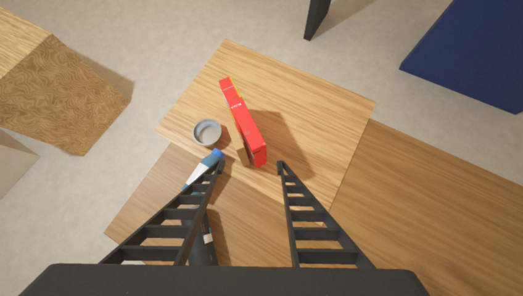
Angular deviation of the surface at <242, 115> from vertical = 90 degrees
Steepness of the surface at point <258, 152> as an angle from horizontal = 90 degrees
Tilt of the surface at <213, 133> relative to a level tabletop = 0 degrees
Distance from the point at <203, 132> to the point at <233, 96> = 15.5 cm
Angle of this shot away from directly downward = 19 degrees
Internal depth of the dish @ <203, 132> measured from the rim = 2.2 cm
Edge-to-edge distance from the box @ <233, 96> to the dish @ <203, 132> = 3.4 cm
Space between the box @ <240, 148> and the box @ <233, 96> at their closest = 0.6 cm
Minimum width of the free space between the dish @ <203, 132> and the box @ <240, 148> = 3.2 cm
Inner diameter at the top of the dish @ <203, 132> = 6.2 cm
